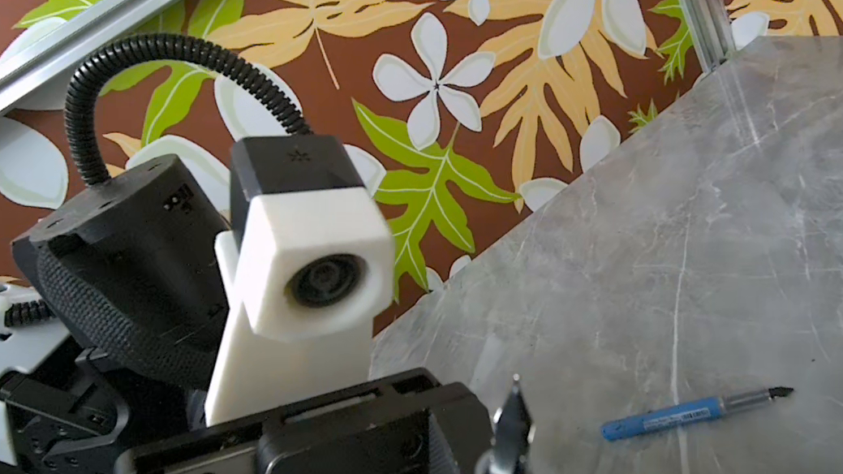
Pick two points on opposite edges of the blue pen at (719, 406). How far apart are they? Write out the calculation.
True span ~ 12.2 cm
Edges: (601, 432), (794, 390)
Apparent span = sqrt((794 - 601)**2 + (432 - 390)**2) = 198 px
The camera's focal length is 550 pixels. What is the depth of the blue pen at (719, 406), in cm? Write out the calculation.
Depth = focal length * true span / apparent span = 550 * 12.2 / 198 = 33.9 cm
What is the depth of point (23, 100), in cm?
52.0
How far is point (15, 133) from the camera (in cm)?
52.7
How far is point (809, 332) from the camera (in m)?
0.358
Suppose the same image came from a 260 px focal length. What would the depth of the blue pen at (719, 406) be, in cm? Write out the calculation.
Depth = focal length * true span / apparent span = 260 * 12.2 / 198 = 16.0 cm
